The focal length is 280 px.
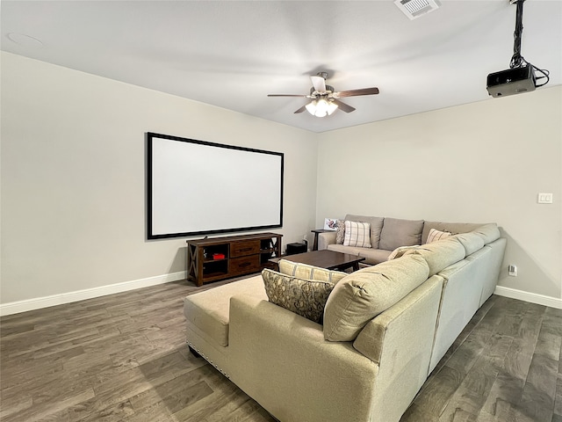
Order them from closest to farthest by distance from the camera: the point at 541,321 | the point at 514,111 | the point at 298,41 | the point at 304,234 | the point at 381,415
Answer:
the point at 381,415 → the point at 298,41 → the point at 541,321 → the point at 514,111 → the point at 304,234

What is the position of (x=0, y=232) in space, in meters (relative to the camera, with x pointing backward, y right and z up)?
(-2.69, -2.74, -0.21)

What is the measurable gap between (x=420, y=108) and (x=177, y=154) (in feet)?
11.7

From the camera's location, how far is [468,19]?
2.03 m

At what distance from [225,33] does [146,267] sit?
2.91m

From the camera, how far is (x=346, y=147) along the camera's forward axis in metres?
5.30

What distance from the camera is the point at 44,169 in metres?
2.88

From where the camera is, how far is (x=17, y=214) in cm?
275

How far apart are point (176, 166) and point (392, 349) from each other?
11.2 ft

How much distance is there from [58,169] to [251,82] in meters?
2.32

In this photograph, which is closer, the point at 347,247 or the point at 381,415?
the point at 381,415

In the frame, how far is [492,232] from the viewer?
10.4 feet

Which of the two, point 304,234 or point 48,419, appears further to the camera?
point 304,234

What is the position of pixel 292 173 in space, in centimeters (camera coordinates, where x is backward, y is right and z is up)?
(-538, 23, 73)

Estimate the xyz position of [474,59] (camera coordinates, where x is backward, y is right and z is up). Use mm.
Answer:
(-2598, 1828, 1430)

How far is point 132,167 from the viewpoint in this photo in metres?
3.44

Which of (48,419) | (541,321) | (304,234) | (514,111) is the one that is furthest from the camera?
(304,234)

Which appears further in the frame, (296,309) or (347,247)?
(347,247)

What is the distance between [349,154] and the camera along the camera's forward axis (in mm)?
5242

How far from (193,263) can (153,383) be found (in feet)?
6.63

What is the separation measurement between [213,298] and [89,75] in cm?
291

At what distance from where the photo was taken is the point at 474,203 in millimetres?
3814

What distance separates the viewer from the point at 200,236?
4.10 meters
